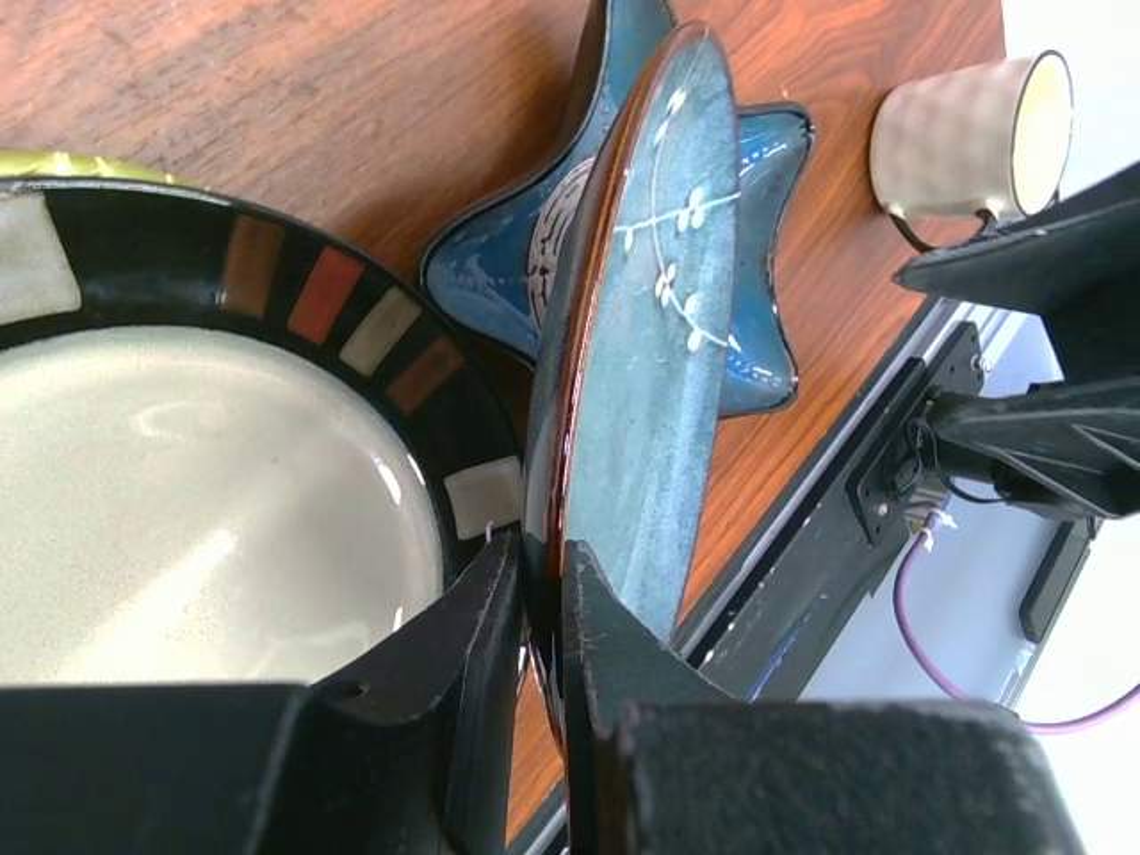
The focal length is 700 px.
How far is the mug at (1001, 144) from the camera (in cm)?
39.9
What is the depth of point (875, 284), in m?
0.471
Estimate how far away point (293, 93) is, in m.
0.217
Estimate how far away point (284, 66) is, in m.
0.214
